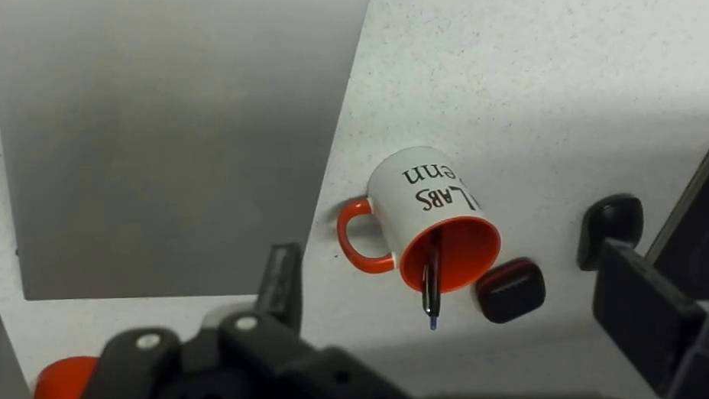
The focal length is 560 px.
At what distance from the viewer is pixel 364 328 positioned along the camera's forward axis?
0.62 meters

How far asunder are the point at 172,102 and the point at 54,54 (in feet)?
0.26

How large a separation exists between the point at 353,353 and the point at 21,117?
0.42m

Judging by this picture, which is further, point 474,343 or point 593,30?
point 474,343

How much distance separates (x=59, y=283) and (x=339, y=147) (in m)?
0.26

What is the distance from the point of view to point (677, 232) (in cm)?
64.1

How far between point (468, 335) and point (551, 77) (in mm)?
332

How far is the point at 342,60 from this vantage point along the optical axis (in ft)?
1.33

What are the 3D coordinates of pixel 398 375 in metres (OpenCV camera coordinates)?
(0.052, 0.212, 0.677)

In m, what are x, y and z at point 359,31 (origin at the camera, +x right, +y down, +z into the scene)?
(0.003, -0.118, 0.395)

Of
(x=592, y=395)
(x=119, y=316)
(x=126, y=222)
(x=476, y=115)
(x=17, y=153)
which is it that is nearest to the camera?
(x=17, y=153)

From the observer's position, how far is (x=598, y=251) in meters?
0.61

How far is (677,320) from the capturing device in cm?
12.7

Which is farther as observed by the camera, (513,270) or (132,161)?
(513,270)

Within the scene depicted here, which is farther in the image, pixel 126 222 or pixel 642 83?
pixel 642 83

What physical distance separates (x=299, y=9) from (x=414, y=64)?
0.360 feet

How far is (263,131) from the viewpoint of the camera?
425 mm

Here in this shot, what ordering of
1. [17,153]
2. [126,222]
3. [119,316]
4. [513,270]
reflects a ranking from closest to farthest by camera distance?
[17,153]
[126,222]
[119,316]
[513,270]

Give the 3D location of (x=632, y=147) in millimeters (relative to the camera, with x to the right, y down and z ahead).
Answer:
(269, -50, 551)

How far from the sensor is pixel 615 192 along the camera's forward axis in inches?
22.92

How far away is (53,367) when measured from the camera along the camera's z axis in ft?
1.77

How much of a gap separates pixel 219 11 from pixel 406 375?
0.48 metres

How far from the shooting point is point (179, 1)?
1.158ft
